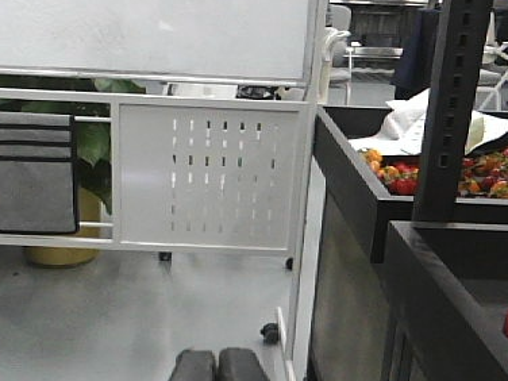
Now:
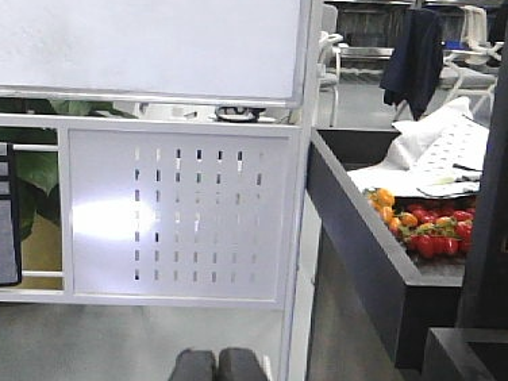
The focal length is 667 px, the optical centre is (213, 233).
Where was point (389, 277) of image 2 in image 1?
[367, 198]
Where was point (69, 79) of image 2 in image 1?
[121, 62]
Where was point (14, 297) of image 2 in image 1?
[71, 244]
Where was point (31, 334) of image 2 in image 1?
[75, 291]
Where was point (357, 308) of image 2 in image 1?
[351, 243]
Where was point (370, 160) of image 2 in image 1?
[367, 132]
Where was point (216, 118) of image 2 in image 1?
[240, 96]
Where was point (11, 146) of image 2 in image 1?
[73, 118]
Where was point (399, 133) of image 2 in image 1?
[391, 109]
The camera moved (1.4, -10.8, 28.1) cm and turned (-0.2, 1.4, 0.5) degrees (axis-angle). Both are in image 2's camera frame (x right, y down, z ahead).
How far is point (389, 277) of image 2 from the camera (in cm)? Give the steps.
Match in image 1: (367, 198)
Lens distortion: small
Corrected for the turn = (367, 198) rotated by (0.2, -1.4, -0.5) degrees = (350, 195)
Disparity in y = 195 - 277 = -82 px
Pixels from centre = 195 - 233 = -38 px
Depth = (focal length × move down - pixels from centre × move ahead) / disparity = (667 × (-10.8) - (-38) × 28.1) / (-82) = (-7203.6 - (-1067.8)) / (-82) = -6135.8 / (-82) = 74.8 cm
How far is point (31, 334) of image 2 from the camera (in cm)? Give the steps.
Match in image 1: (75, 291)
Lens distortion: small
Corrected for the turn = (75, 291) rotated by (0.2, -1.4, -0.5) degrees = (58, 290)
Disparity in y = 290 - 334 = -44 px
Pixels from centre = 290 - 233 = 57 px
Depth = (focal length × move down - pixels from centre × move ahead) / disparity = (667 × (-10.8) - 57 × 28.1) / (-44) = (-7203.6 - 1601.7) / (-44) = -8805.3 / (-44) = 200.1 cm
